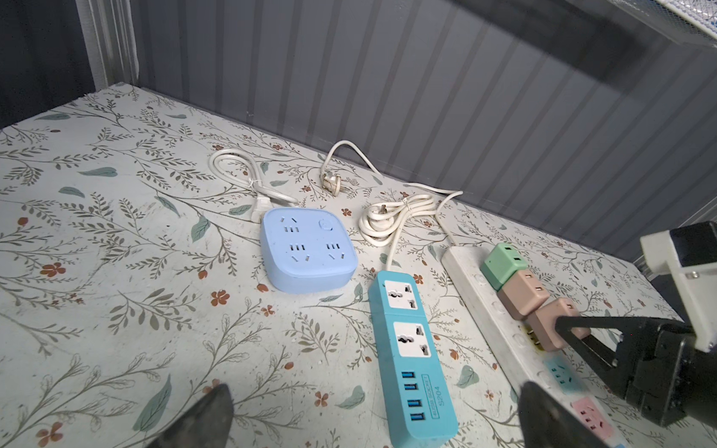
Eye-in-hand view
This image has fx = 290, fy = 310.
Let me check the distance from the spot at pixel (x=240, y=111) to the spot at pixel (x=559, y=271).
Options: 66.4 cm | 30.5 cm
66.4 cm
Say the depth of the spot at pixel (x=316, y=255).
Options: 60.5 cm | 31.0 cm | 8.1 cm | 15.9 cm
31.0 cm
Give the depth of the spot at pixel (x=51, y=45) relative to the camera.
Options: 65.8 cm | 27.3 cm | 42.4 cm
42.4 cm
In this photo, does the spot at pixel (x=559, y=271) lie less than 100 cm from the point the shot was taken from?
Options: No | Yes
Yes
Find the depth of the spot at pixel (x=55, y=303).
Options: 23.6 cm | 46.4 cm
23.6 cm
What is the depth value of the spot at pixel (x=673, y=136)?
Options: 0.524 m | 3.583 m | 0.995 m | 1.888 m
0.524 m
